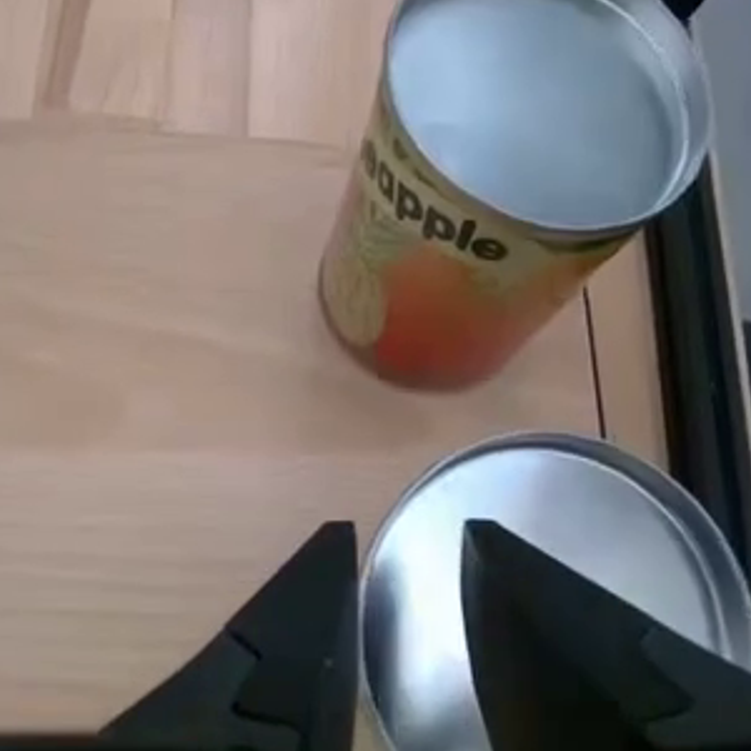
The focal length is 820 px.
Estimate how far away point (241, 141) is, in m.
0.26
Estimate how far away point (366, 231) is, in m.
0.19
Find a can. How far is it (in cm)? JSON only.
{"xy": [534, 141], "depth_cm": 16.3}
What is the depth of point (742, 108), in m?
1.53
